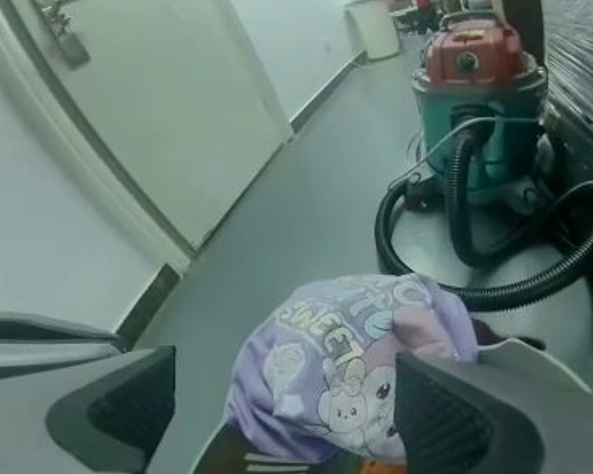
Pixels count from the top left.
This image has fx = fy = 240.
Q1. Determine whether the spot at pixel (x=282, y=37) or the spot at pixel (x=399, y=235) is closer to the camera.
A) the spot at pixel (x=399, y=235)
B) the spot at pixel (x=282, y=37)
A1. A

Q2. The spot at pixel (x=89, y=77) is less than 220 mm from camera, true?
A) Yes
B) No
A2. B

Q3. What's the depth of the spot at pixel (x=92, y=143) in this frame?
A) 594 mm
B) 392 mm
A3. A

